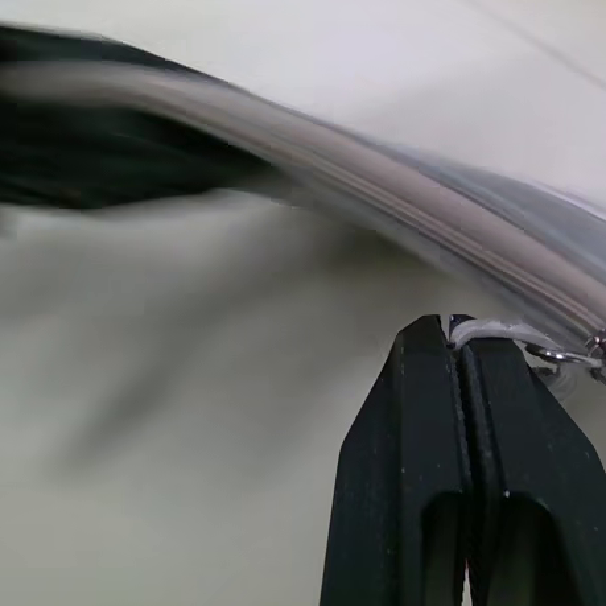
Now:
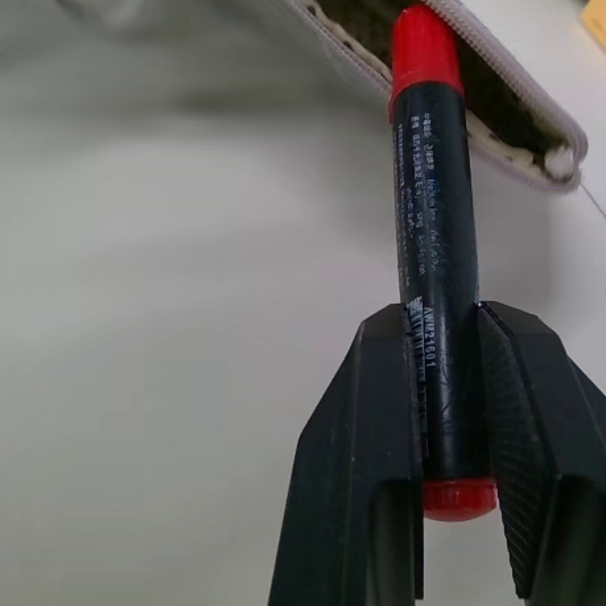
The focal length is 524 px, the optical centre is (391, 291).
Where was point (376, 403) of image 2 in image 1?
on the gripper
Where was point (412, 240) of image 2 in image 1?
moved
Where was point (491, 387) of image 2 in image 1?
on the gripper
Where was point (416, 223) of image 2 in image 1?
moved
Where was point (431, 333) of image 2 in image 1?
moved
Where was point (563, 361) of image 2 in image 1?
on the gripper
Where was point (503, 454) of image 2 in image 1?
on the gripper
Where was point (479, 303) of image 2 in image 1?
on the gripper
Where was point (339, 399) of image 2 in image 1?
on the gripper
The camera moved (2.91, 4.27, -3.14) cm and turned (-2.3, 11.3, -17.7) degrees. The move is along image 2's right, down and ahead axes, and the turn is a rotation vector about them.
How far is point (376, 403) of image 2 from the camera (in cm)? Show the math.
Match in image 1: it moves with the camera, so can't triangulate
Depth ~ 6.5 cm
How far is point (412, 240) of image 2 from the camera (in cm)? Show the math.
Match in image 1: it moved, so can't triangulate
Depth ~ 10.2 cm
